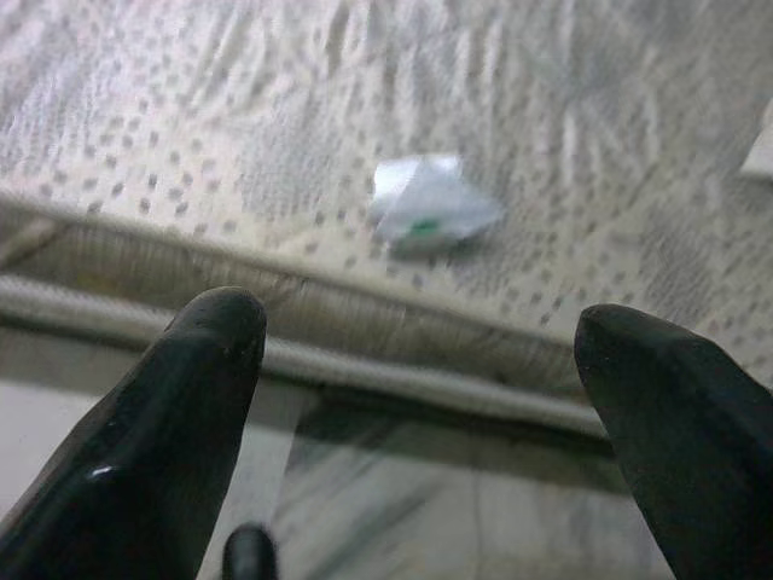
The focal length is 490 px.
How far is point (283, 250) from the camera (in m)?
0.325
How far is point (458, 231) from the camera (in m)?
0.325
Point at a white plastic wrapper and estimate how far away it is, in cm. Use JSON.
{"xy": [425, 208], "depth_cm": 33.2}
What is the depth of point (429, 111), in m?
0.373
